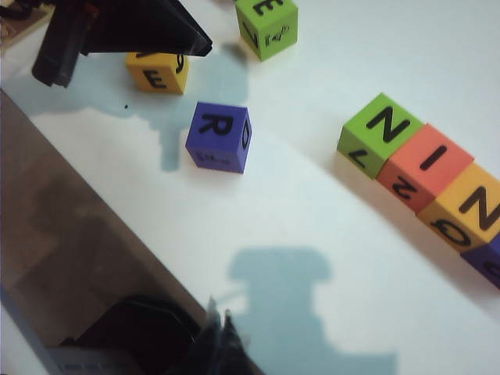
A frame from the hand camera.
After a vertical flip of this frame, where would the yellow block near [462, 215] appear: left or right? right
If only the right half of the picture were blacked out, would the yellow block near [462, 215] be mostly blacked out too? yes
